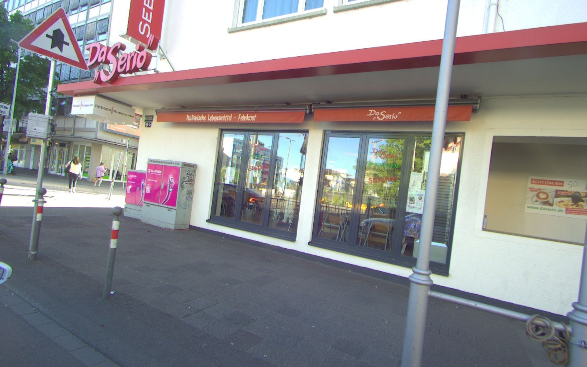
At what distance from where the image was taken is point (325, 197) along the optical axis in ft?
21.7

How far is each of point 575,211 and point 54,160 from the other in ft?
118

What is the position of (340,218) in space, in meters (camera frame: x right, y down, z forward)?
(1.02, 0.58, 6.77)

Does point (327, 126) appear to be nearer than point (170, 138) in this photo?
Yes

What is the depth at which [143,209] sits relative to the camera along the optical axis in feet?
27.6

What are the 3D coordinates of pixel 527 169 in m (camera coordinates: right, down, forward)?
(4.90, -0.44, 6.34)

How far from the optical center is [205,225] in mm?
7944

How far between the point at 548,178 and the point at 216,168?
745 centimetres

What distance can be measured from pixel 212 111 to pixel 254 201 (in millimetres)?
4395

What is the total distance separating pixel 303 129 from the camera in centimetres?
665

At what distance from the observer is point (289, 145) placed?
53.5ft

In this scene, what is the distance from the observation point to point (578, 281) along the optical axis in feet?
14.2

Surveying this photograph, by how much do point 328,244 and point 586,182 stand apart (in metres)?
5.13

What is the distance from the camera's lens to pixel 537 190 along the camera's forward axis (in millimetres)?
6233

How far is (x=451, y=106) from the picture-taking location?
79.4 inches

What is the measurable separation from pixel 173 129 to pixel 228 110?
2508 mm

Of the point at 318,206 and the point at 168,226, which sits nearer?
the point at 318,206

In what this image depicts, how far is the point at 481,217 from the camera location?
16.3 feet

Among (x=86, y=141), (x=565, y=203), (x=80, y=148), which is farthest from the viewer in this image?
(x=80, y=148)

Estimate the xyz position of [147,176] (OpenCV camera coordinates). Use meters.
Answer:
(-4.09, -0.39, 8.39)

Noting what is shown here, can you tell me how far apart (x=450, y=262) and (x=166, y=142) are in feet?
26.0

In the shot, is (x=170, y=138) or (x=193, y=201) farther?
(x=170, y=138)

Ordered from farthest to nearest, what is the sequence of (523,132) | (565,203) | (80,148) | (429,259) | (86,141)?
(80,148), (86,141), (565,203), (429,259), (523,132)
